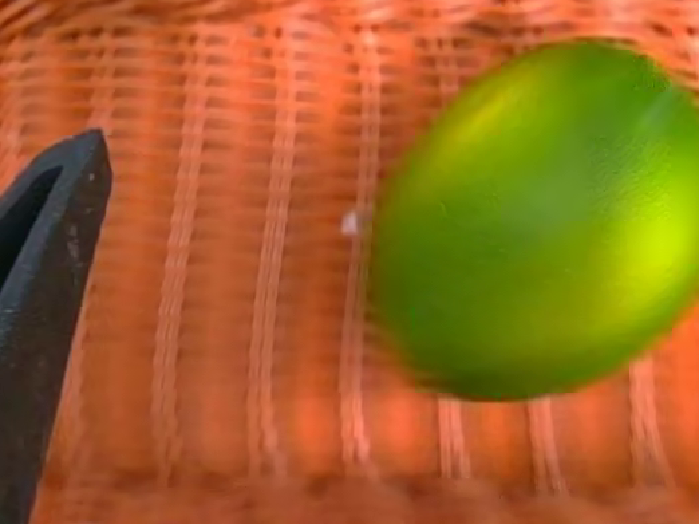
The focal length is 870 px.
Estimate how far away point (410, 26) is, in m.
0.246
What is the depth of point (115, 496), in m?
0.210
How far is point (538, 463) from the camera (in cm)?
21.7
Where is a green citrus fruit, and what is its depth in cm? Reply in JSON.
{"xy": [547, 240], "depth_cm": 18.8}
